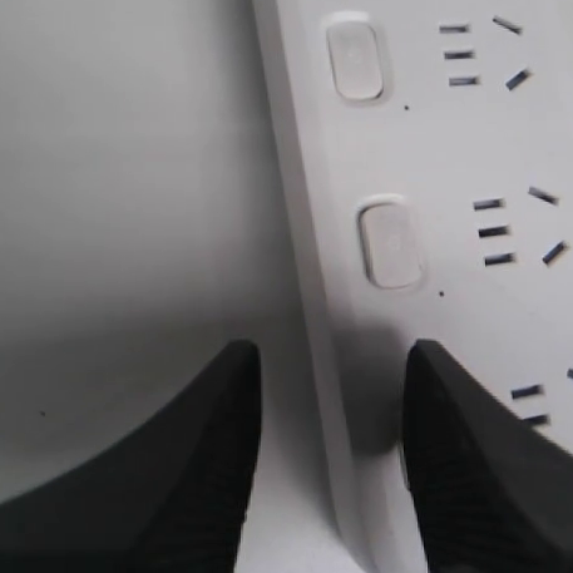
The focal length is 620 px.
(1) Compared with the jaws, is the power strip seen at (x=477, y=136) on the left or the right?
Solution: Right.
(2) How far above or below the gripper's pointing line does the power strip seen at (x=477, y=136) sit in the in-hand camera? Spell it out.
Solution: Up five centimetres.
